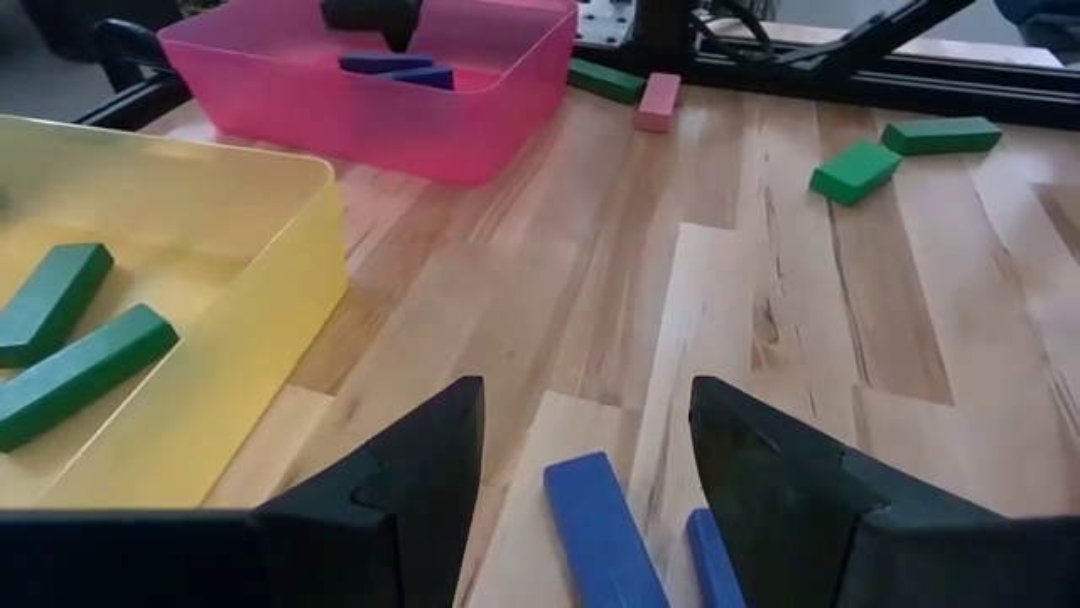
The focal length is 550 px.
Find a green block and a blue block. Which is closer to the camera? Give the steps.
Green block: at (64, 382), depth: about 22.6 cm
Blue block: at (616, 580), depth: about 17.4 cm
Comparison: 17.4 < 22.6
Closer to the camera: blue block
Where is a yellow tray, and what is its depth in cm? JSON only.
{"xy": [211, 217], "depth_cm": 29.3}
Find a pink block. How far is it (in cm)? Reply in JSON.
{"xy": [662, 90], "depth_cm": 43.0}
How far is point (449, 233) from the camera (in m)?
0.325
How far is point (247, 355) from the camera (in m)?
0.214
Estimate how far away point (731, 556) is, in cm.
8.9
